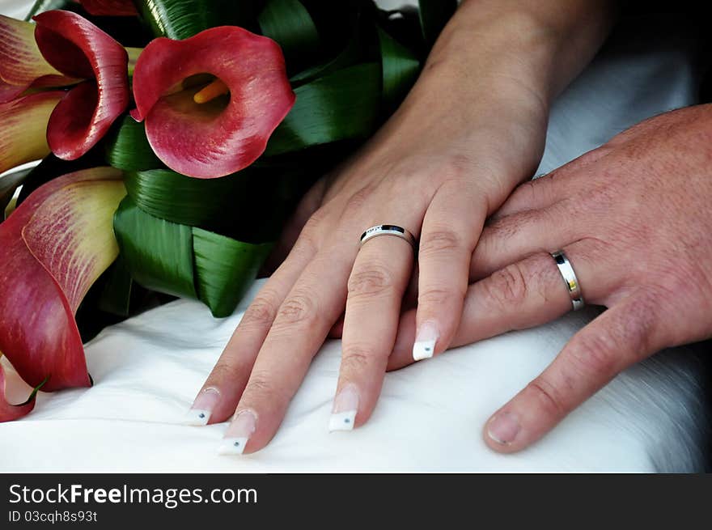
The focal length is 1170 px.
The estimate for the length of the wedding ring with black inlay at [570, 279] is 0.020 m.
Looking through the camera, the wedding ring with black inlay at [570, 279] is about 0.377 m away.
